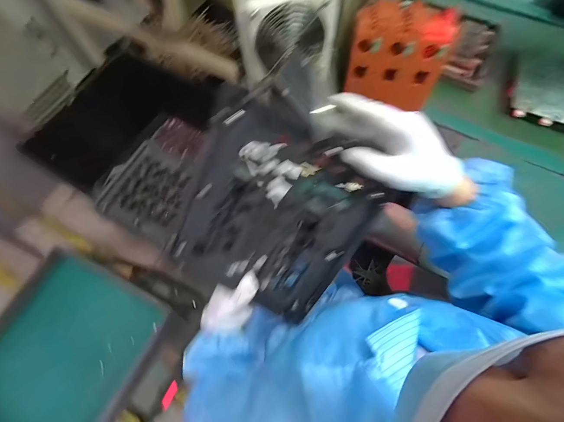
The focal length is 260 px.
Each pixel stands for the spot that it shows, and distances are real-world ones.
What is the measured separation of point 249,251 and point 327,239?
114 mm

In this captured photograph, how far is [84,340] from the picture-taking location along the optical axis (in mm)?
661

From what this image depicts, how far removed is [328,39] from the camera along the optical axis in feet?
1.368

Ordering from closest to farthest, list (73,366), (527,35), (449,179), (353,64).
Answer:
1. (449,179)
2. (353,64)
3. (73,366)
4. (527,35)

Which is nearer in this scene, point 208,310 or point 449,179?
point 449,179

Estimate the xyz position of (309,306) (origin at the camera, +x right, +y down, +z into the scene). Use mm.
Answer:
(40, 141, 384)

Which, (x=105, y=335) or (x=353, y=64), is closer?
(x=353, y=64)

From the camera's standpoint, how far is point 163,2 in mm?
643

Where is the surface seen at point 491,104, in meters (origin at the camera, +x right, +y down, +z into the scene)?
(0.454, -0.231, 0.567)

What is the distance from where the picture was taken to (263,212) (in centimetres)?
35.3

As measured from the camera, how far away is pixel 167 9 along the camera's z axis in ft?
2.117

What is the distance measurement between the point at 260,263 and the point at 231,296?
6.9 centimetres

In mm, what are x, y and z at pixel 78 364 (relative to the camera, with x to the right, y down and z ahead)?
(-486, 368, 623)

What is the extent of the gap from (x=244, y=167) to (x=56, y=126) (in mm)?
849

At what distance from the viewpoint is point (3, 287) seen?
4.035ft

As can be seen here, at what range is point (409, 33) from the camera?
40.8 centimetres

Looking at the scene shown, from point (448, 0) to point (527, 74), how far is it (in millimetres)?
348

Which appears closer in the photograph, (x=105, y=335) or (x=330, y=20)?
(x=330, y=20)

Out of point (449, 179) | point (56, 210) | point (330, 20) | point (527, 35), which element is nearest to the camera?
point (449, 179)

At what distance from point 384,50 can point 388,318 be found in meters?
0.410

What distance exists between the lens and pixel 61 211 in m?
1.224

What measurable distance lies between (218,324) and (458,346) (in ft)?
0.977

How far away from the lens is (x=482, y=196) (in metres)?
0.273
